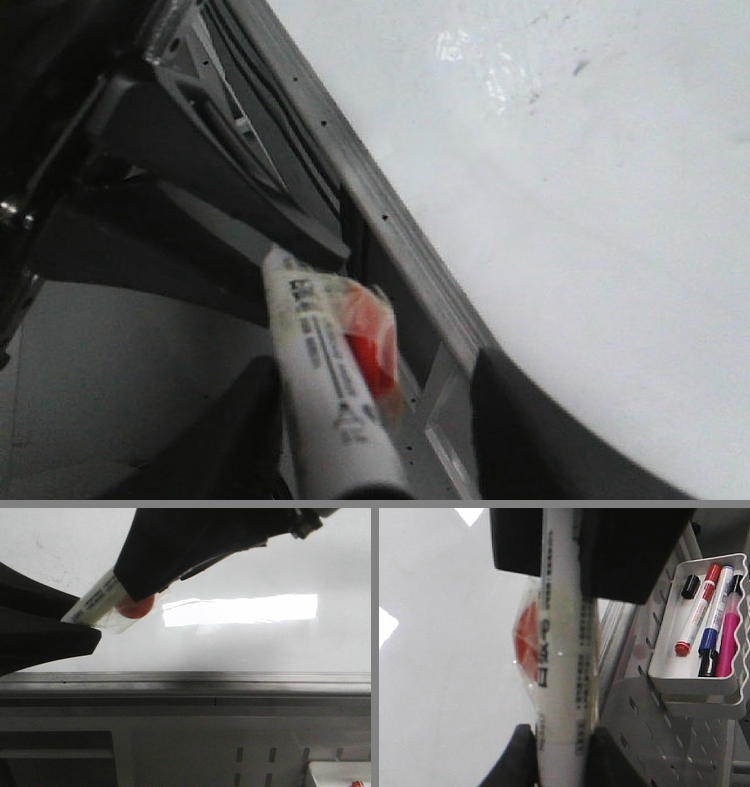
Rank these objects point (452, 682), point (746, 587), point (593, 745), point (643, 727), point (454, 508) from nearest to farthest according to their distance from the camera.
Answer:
point (593, 745), point (452, 682), point (454, 508), point (643, 727), point (746, 587)

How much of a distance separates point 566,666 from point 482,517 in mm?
236

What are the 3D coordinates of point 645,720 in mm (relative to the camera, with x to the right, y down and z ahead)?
(84, 76, 416)

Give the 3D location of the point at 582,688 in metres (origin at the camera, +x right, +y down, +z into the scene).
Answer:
(0.005, 0.011, 0.104)

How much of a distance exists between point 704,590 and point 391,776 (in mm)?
412

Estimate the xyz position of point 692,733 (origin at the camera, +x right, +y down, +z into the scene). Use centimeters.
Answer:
(16.8, 11.2, 52.8)

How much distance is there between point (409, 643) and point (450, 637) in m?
0.023

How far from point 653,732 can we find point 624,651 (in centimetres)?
18.7

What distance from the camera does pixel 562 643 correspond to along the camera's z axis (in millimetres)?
101

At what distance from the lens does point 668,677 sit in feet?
1.382

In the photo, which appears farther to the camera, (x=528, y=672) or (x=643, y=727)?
(x=643, y=727)

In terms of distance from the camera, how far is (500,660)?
241 mm

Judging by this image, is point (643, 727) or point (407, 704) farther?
point (643, 727)

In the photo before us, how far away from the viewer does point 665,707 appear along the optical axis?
1.515 ft

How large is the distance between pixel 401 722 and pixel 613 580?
152mm

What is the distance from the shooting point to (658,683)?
0.429 meters

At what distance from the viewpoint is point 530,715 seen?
22.7 cm

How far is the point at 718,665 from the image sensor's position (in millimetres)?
408

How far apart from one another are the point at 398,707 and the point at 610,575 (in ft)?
0.509

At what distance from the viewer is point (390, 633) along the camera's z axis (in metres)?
0.233

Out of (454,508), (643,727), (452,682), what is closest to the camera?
(452,682)

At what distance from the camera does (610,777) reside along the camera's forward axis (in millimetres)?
86

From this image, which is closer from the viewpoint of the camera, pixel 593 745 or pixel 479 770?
pixel 593 745
